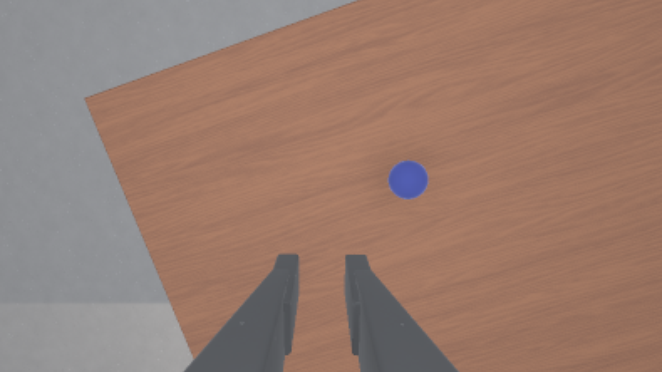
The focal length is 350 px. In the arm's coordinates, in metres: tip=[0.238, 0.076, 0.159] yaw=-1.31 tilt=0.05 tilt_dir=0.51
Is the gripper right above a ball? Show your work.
Ball: pixel (408, 180)
Where the gripper would land: (325, 190)
Error right in the image ≈ 0.087 m
Error up in the image ≈ 0.017 m
Image right, in the arm's axes = (cos(yaw), sin(yaw)) = (cos(-1.31), sin(-1.31)) = (0.258, -0.966)
Image up, in the arm's axes = (-sin(yaw), cos(yaw)) = (0.966, 0.258)
Move = error right · image right + error up · image up = 0.087 · (0.258, -0.966) + 0.017 · (0.966, 0.258) = (0.039, -0.080) m
Target = tip + move = (0.238, 0.076) + (0.039, -0.080) = (0.277, -0.004) m
Distance to move = √(0.039² + (-0.080)²) = 0.089 m
Lined up (within 0.02 m)? 0.089 ≥ 0.02, so no
